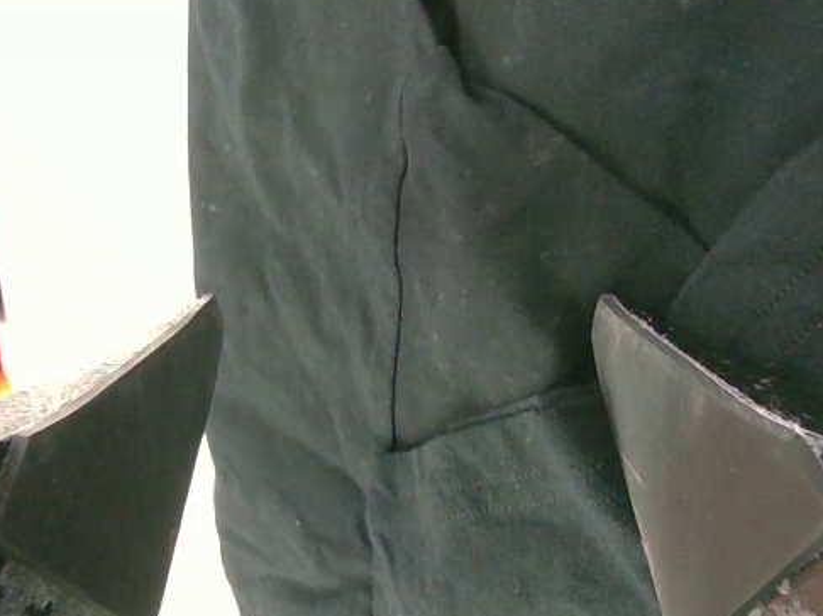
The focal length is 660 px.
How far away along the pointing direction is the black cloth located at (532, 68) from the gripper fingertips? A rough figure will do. approximately 4cm
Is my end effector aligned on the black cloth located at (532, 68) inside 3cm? no
